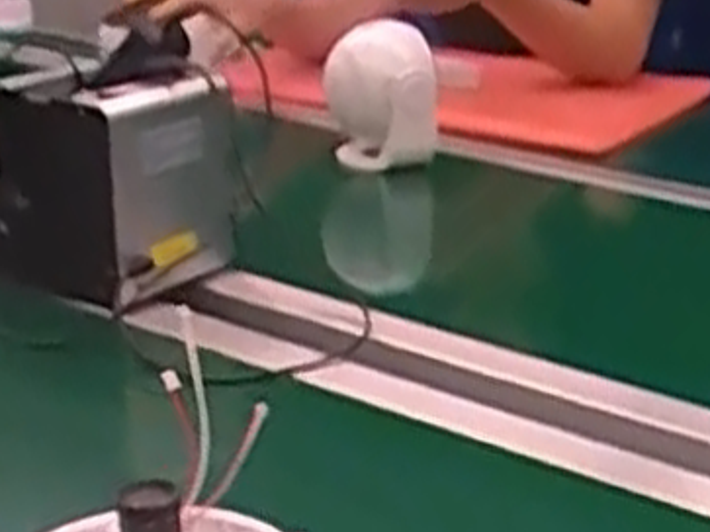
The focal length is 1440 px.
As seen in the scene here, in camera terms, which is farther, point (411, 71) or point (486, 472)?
point (411, 71)

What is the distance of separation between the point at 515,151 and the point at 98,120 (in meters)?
0.582

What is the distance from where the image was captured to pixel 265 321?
1.017 m

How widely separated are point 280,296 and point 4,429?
0.730 feet

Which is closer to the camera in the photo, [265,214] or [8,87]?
[8,87]

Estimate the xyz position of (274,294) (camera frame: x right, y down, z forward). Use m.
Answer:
(-0.057, 0.020, 1.038)

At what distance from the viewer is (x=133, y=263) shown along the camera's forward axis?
3.364 ft

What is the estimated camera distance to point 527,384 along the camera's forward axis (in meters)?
0.939

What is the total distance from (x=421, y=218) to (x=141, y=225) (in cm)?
55.9

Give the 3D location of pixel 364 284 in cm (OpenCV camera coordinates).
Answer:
(1.1, 2.1, 158.7)

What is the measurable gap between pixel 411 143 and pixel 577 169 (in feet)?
0.577

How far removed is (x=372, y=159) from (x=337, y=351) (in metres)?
0.573

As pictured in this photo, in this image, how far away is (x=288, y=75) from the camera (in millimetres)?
1996

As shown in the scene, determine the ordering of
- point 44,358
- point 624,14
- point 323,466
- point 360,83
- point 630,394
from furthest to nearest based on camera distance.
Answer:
point 624,14 > point 360,83 > point 44,358 > point 630,394 > point 323,466

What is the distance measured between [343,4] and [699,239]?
1.869 feet

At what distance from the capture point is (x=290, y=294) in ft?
3.393

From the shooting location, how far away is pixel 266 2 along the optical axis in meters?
2.035

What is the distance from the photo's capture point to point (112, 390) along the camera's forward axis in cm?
106.3

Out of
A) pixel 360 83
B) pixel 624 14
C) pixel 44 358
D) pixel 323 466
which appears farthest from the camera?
pixel 624 14

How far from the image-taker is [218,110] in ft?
3.603

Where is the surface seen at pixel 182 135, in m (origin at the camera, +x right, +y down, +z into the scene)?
(-0.127, -0.096, 1.073)

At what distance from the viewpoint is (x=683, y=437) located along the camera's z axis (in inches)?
33.56
